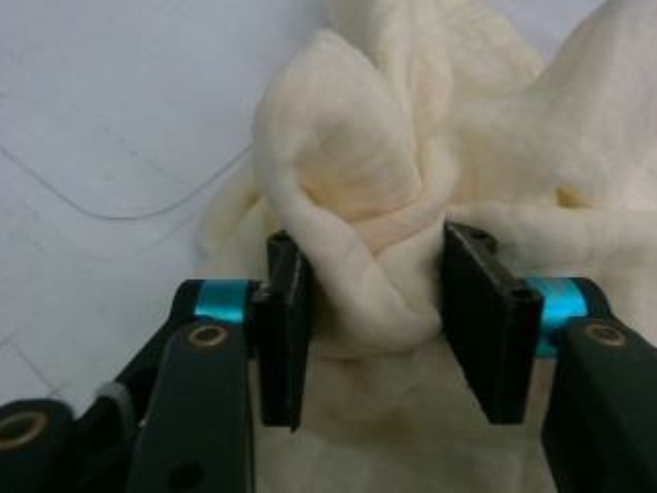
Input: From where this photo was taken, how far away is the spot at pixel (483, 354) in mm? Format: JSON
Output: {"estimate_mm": 77}
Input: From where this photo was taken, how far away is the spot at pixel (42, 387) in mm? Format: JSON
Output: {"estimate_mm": 107}
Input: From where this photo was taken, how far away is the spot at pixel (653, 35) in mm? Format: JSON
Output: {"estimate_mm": 99}
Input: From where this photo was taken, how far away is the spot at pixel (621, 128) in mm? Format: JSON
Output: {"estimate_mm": 101}
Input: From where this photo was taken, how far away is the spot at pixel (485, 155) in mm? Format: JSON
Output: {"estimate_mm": 107}
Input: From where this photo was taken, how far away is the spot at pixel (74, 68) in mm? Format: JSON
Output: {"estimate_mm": 149}
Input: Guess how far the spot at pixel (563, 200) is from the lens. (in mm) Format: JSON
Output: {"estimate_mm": 102}
